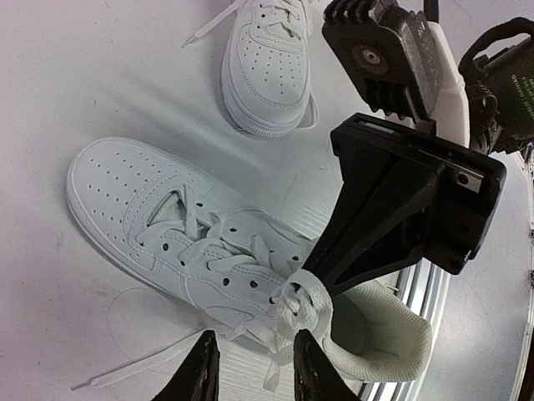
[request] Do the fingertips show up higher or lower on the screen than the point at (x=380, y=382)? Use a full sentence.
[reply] The fingertips are higher in the image.
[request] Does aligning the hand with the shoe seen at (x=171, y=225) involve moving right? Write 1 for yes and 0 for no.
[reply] 0
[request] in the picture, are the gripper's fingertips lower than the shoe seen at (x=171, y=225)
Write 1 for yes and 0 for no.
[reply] 1.
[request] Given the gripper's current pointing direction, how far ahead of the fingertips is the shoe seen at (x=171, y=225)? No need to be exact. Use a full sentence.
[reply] The shoe seen at (x=171, y=225) lies ahead of the gripper tips, along the gripper axis, by 7 centimeters.
